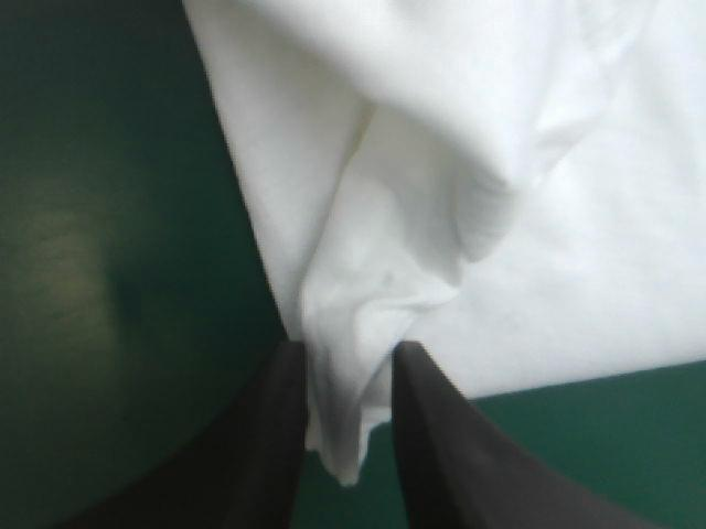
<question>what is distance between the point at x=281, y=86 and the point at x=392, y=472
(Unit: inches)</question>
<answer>4.2 inches</answer>
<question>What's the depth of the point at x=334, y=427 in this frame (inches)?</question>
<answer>5.3 inches</answer>
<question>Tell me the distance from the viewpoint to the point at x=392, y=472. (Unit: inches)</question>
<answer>6.0 inches</answer>
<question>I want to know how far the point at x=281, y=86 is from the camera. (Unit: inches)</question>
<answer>5.0 inches</answer>
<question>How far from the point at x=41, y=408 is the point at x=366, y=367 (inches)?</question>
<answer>3.3 inches</answer>
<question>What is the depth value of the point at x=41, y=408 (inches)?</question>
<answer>5.5 inches</answer>
